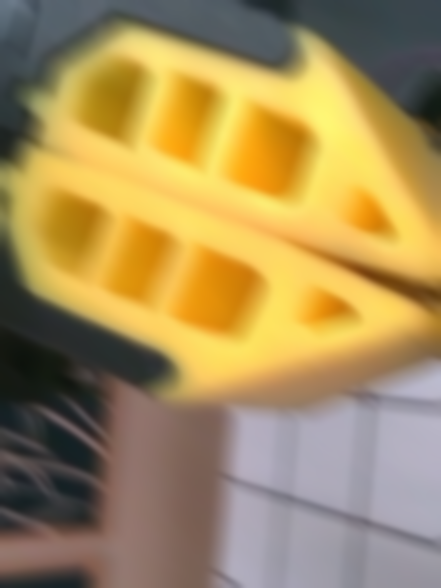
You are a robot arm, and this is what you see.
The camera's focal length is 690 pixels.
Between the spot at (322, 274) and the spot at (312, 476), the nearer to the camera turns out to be the spot at (322, 274).
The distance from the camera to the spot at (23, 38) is ten centimetres.
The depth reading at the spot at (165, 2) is nine centimetres.
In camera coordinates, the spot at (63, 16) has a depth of ten centimetres.
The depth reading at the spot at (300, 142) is nine centimetres.
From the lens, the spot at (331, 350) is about eight centimetres away.
